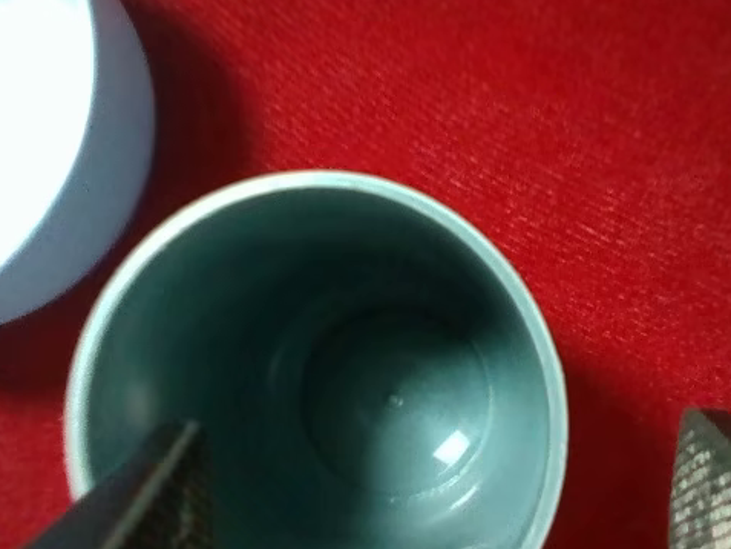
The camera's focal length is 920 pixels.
Estimate the distance from the camera to pixel x=299, y=345. Answer: 223 mm, roughly.
Estimate the distance from the camera to pixel x=394, y=443. Answer: 225 mm, roughly.
Estimate the distance from the camera to pixel x=678, y=236. Answer: 224 mm, roughly.
Estimate the distance from the camera to pixel x=417, y=78. Answer: 235 mm, roughly.
